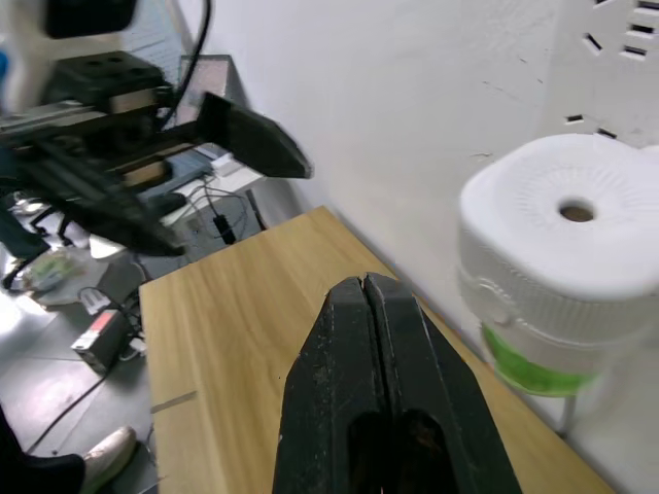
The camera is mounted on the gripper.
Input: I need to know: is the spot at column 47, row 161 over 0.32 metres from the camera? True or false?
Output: false
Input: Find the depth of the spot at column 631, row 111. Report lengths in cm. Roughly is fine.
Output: around 14 centimetres
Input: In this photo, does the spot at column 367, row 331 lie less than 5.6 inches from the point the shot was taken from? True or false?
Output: true
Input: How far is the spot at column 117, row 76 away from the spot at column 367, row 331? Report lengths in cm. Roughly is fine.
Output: around 16 centimetres
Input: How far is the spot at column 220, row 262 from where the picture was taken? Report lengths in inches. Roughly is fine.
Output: around 24 inches
